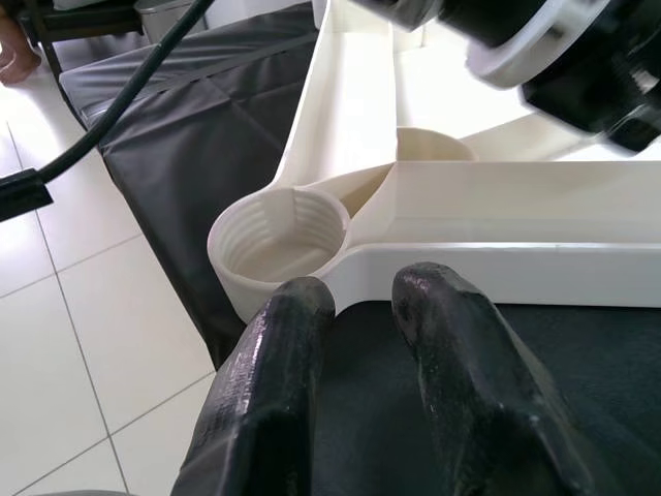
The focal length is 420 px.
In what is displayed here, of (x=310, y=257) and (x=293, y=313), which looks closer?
(x=293, y=313)

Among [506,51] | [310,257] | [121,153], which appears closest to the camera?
[506,51]

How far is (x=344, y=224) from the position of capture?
170mm

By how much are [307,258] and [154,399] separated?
84.3 cm

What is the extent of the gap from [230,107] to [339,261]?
0.263m

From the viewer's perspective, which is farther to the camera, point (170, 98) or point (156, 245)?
point (170, 98)

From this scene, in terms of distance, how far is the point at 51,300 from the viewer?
107.2 centimetres

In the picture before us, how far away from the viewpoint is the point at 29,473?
2.577 ft

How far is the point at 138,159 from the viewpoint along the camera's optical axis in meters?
0.313

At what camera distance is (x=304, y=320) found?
0.073 metres

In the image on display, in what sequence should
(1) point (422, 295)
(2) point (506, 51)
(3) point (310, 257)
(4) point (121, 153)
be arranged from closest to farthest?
(1) point (422, 295) < (2) point (506, 51) < (3) point (310, 257) < (4) point (121, 153)

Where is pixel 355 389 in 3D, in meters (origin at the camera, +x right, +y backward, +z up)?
(0.009, -0.153, -0.053)

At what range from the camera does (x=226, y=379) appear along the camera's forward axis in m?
0.065

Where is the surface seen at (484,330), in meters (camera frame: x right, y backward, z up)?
(0.025, -0.067, -0.014)

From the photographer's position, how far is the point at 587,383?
0.159 m

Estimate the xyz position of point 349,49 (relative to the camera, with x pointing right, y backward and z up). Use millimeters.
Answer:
(19, -412, 192)

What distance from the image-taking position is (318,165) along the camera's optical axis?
0.273 m

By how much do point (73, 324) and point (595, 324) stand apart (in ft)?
3.693

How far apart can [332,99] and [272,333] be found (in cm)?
30.4

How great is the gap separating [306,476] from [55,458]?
98.2 cm

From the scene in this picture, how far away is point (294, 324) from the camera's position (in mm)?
72

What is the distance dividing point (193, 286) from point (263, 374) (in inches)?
6.12

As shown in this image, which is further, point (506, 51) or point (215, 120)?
point (215, 120)
